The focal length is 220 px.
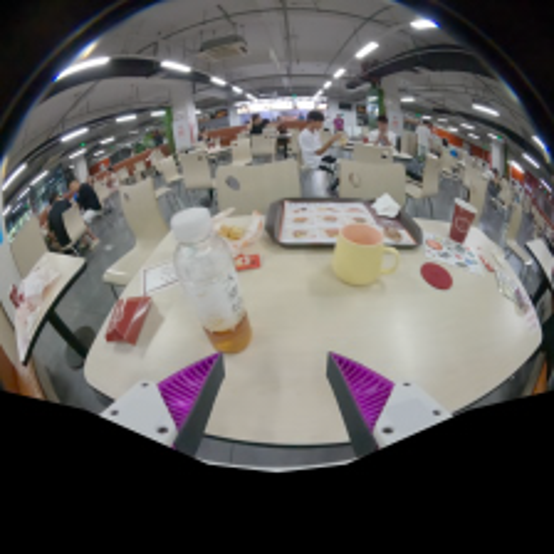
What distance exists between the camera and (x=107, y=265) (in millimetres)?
2083

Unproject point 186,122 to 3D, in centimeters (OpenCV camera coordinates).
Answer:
(-311.0, -527.7, 548.1)

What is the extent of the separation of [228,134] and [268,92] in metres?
2.293

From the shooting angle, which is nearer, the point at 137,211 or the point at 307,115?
the point at 137,211

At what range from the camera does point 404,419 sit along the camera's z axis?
0.063 meters

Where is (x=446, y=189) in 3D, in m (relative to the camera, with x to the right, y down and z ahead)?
(4.136, -2.130, 3.688)

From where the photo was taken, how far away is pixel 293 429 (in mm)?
213

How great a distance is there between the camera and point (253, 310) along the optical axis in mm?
370

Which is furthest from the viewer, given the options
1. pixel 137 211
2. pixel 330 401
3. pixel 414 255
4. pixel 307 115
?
pixel 307 115

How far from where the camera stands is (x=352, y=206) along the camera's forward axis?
658 millimetres

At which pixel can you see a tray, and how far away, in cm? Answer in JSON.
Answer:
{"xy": [317, 226], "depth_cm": 56.3}

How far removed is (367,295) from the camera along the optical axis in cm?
37.1

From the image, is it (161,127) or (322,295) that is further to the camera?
(161,127)

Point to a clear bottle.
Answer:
[208,268]

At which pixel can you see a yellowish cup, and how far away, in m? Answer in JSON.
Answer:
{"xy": [362, 251], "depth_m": 0.344}

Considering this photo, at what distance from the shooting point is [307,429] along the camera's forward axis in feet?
0.692

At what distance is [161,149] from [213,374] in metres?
8.340

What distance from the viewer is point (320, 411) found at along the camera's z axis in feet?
0.746

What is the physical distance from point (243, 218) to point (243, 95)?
783.2 centimetres

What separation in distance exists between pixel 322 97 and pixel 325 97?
86 mm

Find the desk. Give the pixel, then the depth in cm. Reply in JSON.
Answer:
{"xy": [298, 335], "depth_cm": 32.3}
